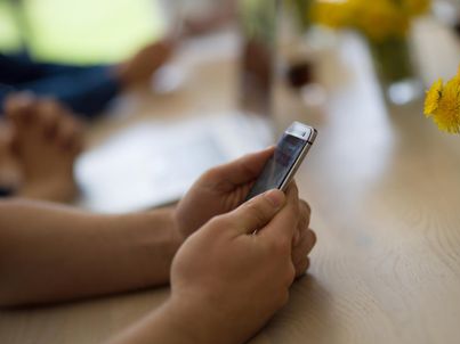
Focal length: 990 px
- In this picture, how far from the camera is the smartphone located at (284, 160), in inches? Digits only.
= 31.8
